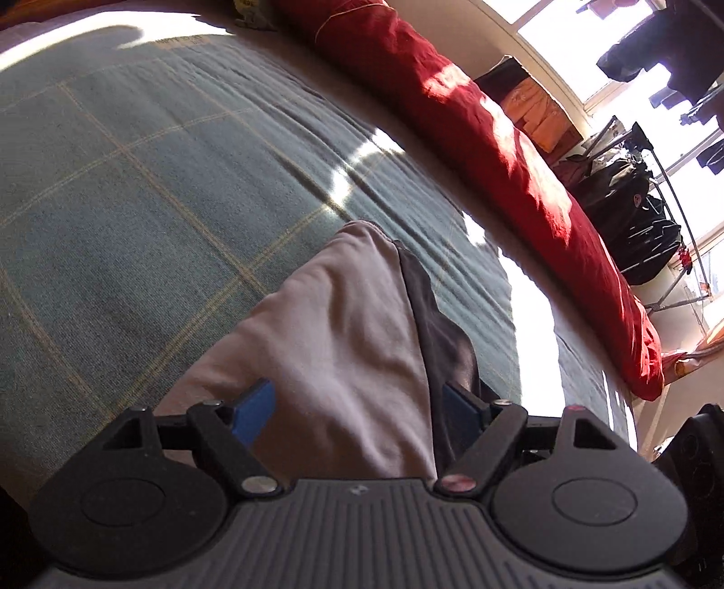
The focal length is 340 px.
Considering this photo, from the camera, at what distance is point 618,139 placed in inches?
53.16

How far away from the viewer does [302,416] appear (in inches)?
7.01

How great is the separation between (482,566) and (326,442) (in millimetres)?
151

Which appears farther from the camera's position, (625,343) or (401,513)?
(625,343)

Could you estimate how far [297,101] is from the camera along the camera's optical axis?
0.43 metres

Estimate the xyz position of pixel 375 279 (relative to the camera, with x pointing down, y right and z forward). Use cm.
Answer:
(-2.2, 1.3, 26.7)

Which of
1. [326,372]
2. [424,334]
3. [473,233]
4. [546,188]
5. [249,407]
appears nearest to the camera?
[249,407]

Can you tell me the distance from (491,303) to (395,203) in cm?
20.3

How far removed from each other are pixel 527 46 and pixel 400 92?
6.348ft

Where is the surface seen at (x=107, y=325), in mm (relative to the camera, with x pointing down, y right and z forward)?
(11, -152, 163)

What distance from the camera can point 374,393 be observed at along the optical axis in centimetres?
21.5

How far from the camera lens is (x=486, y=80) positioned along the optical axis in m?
1.38

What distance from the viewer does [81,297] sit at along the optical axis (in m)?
0.16

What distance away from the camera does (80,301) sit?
156 mm

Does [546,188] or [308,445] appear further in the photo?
[546,188]

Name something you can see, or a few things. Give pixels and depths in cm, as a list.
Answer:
- red duvet (520, 167): 66.2 cm
- checked bedspread (135, 190): 21.1 cm

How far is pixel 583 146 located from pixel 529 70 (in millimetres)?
638

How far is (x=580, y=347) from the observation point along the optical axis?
65.5 cm
